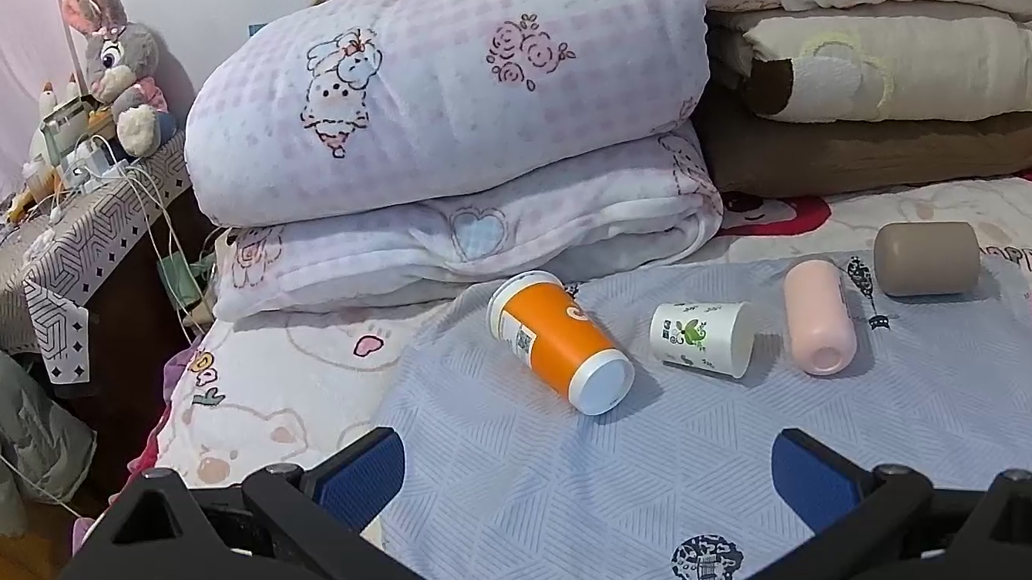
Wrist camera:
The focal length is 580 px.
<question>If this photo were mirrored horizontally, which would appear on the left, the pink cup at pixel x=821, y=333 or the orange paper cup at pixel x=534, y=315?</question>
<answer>the pink cup</answer>
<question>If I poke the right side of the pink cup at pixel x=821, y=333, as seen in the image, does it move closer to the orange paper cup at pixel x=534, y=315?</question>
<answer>yes</answer>
